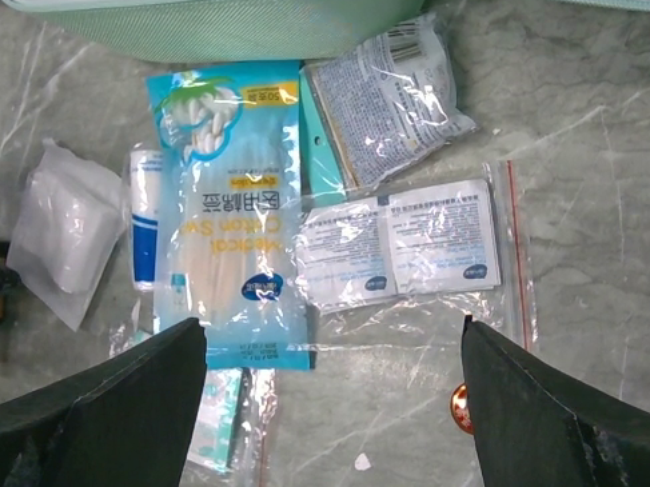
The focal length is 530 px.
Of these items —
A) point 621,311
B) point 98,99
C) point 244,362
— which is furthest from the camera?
point 98,99

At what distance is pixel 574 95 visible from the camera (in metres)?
0.232

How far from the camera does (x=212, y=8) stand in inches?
9.50

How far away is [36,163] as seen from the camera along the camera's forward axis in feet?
1.321

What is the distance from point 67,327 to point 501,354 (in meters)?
0.355

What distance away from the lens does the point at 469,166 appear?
0.250 m

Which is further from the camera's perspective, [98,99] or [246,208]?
[98,99]

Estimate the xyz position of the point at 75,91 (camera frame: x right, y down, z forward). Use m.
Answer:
(-0.177, -0.108, 0.385)

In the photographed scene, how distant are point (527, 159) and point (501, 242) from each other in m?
0.040

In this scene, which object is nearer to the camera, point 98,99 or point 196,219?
point 196,219

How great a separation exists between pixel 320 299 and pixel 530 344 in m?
0.103

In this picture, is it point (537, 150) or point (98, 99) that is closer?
point (537, 150)

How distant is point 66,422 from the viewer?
0.079 meters

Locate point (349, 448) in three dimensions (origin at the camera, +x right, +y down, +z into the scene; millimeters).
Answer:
(13, 110, 276)

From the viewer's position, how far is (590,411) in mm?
79

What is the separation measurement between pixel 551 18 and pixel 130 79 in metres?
0.264

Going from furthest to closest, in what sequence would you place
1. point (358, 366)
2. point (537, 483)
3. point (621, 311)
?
point (358, 366), point (621, 311), point (537, 483)

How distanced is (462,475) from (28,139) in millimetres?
383

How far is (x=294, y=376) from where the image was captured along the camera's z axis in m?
0.293

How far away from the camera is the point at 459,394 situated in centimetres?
24.5

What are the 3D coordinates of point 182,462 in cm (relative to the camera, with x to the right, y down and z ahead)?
(-3.5, 5.4, 12.7)

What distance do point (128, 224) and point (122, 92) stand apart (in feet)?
0.295

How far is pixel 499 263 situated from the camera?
0.242 metres
